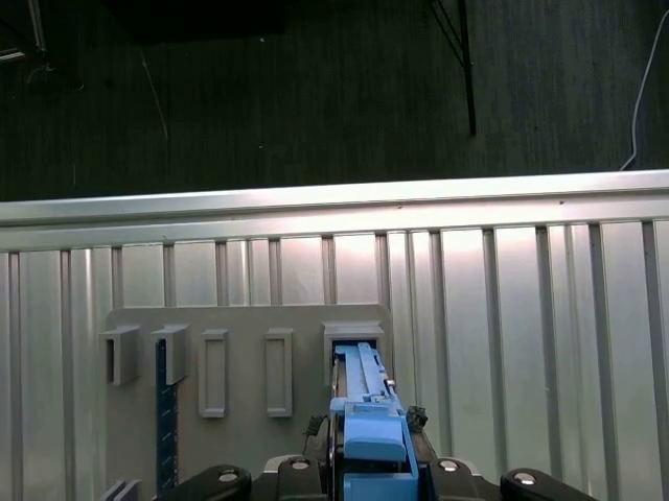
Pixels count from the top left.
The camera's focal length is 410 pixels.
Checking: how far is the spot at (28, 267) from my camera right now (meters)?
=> about 0.299m
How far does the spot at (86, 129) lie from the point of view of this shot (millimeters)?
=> about 1140mm
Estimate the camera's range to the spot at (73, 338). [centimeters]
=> about 29.9cm
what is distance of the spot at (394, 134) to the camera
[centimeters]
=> about 111.2cm
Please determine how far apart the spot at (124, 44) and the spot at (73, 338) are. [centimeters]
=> about 114.2cm
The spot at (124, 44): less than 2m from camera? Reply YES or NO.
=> YES
